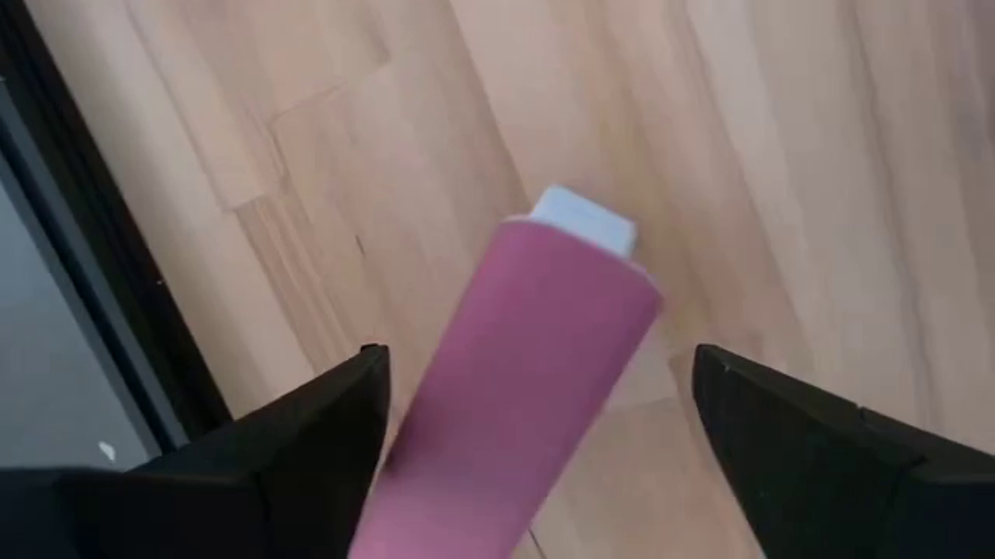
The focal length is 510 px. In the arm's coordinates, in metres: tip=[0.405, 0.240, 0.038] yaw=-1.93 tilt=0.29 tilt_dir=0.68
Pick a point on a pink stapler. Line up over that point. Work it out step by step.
Pink stapler: pixel (513, 388)
Going straight down, the gripper lands at: (548, 372)
Offset right in the image ≈ 0.001 m
Offset up in the image ≈ 0.010 m (measured parallel to the ground, though from here the point appears below the landing spot)
Image right, in the arm's axes = (cos(yaw), sin(yaw)) = (cos(-1.93), sin(-1.93)) = (-0.352, -0.936)
Image up, in the arm's axes = (-sin(yaw), cos(yaw)) = (0.936, -0.352)
Move = offset right * image right + offset up * image up = 0.001 * (-0.352, -0.936) + 0.010 * (0.936, -0.352) = (0.009, -0.004) m
Target = tip + move = (0.405, 0.240) + (0.009, -0.004) = (0.414, 0.236) m
Distance to move = sqrt(0.009^2 + (-0.004)^2) = 0.010 m
Lined up before the move (within 0.02 m)? 0.010 < 0.02, so yes
